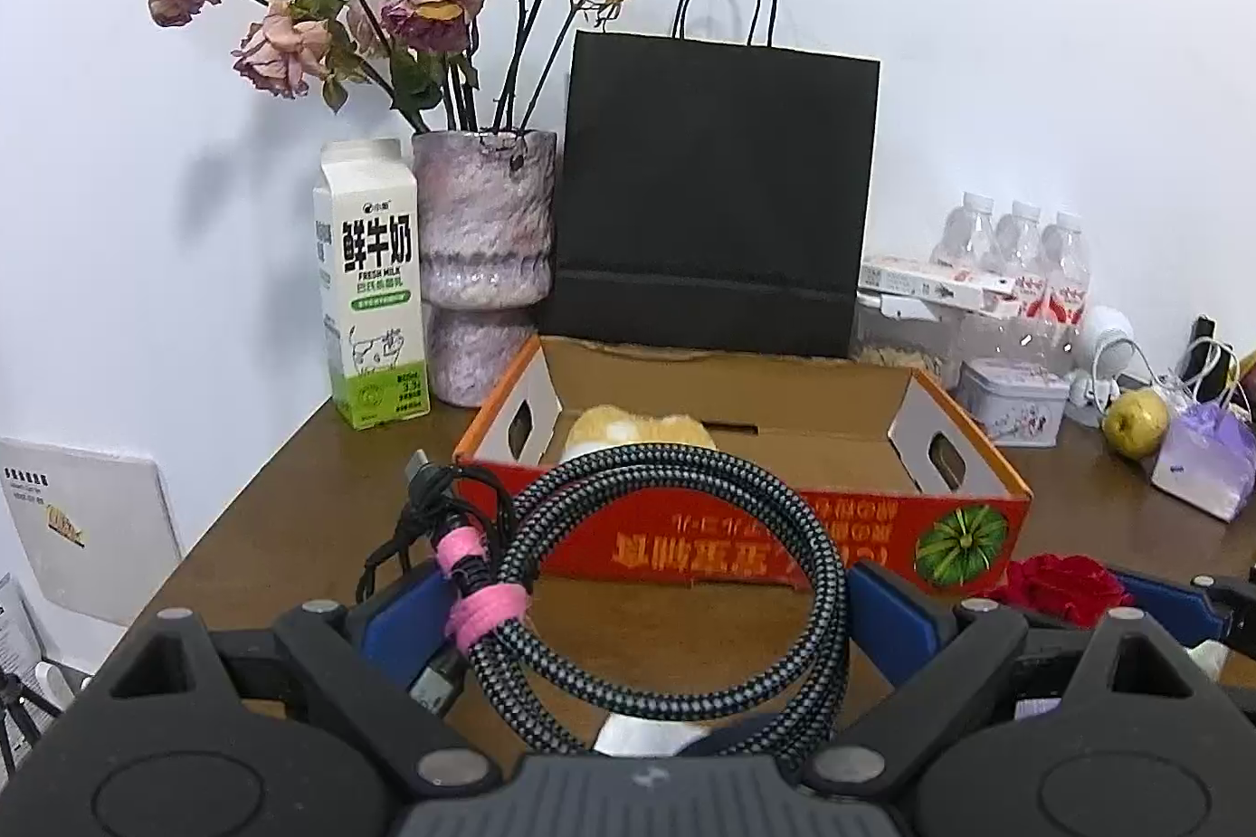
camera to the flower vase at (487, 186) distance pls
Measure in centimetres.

50.2

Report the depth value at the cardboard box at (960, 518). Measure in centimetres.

34.7

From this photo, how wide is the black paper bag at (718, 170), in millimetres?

247

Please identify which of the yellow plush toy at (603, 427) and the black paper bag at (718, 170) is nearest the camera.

yellow plush toy

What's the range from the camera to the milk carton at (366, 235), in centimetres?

47.8

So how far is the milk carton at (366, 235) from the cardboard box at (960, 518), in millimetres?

457

